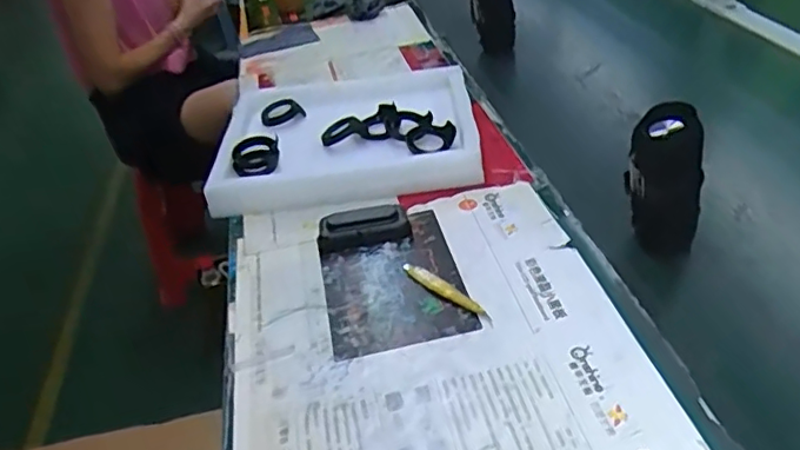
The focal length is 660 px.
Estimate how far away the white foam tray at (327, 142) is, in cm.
95.0
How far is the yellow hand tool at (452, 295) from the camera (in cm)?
68.6
